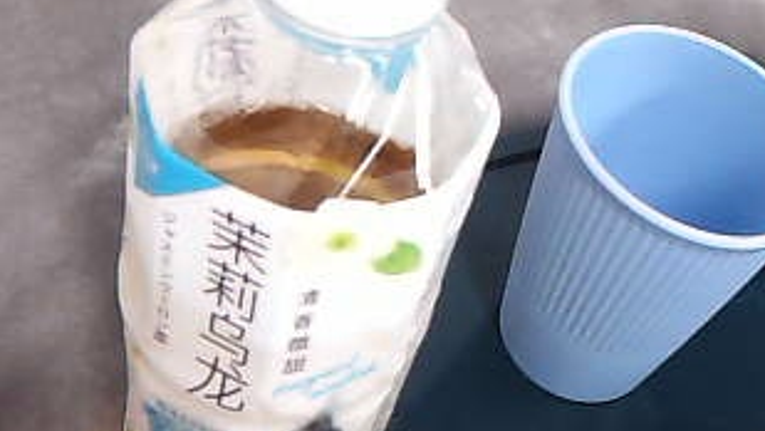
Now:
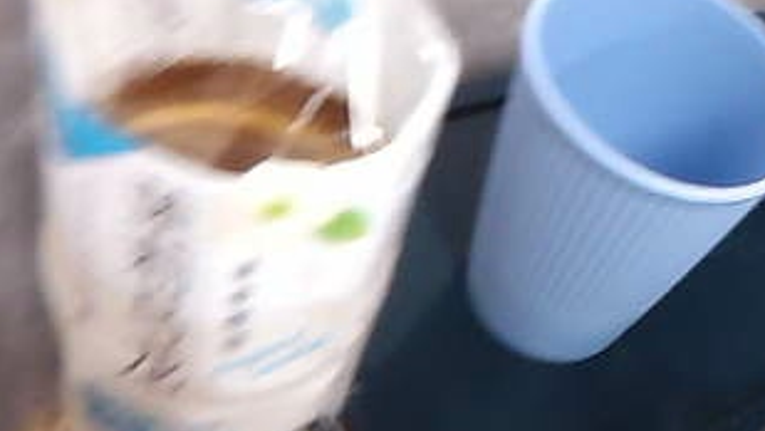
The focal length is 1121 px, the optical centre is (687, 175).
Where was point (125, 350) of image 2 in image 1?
[195, 370]
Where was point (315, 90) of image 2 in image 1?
[379, 136]
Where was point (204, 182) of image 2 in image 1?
[277, 215]
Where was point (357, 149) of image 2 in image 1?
[413, 190]
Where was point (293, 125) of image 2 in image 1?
[357, 167]
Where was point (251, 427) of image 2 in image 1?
out of view
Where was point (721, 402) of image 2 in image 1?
out of view
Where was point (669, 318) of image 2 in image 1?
[691, 364]
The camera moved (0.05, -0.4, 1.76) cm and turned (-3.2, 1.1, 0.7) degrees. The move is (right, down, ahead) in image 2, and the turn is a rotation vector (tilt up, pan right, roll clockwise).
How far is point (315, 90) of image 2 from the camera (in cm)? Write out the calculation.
Match in image 1: (379, 136)
Lens distortion: small
Corrected for the turn = (379, 136) rotated by (3.2, -1.1, -0.7) degrees = (354, 77)
Parallax in x = 354 - 315 = 39 px
Pixels from centre = 354 - 687 = -333 px
Depth = (focal length * move right - pixels from centre * move ahead) / parallax = (1121 * 0.05 - (-333) * 1.76) / 39 = (56.05 - (-586.08)) / 39 = 642.13 / 39 = 16.5 cm
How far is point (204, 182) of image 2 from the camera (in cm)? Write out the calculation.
Match in image 1: (277, 215)
Lens distortion: small
Corrected for the turn = (277, 215) rotated by (3.2, -1.1, -0.7) degrees = (253, 158)
Parallax in x = 253 - 204 = 49 px
Pixels from centre = 253 - 687 = -434 px
Depth = (focal length * move right - pixels from centre * move ahead) / parallax = (1121 * 0.05 - (-434) * 1.76) / 49 = (56.05 - (-763.84)) / 49 = 819.89 / 49 = 16.7 cm
